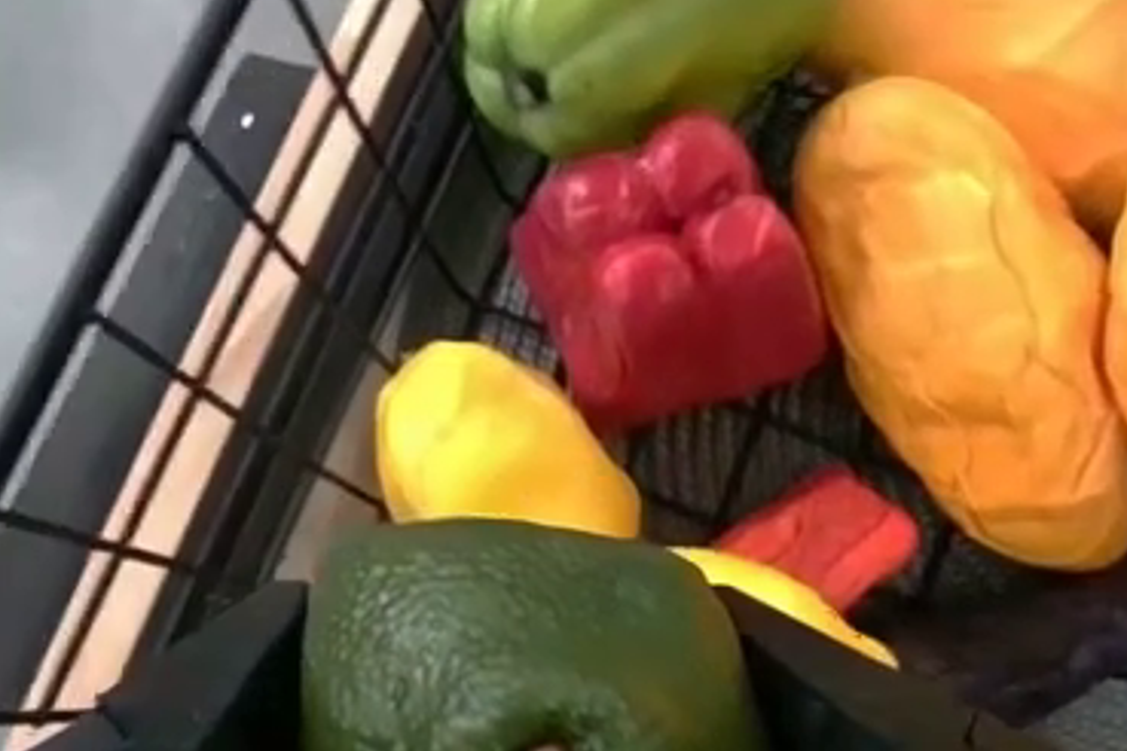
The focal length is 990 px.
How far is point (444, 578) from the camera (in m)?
0.09
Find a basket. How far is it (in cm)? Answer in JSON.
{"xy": [25, 615], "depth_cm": 24.8}
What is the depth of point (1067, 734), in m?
0.23
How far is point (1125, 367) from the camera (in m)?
0.18
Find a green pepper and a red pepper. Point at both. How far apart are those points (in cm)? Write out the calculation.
Green pepper: pixel (649, 7), depth ≈ 18.1 cm
Red pepper: pixel (655, 242), depth ≈ 18.3 cm
Offset in the image plane ≈ 4.3 cm
Depth offset = 18.3 - 18.1 = 0.2 cm
Distance = √(offset in the image plane² + depth offset²) = √(4.3² + 0.2²) = 4.3 cm
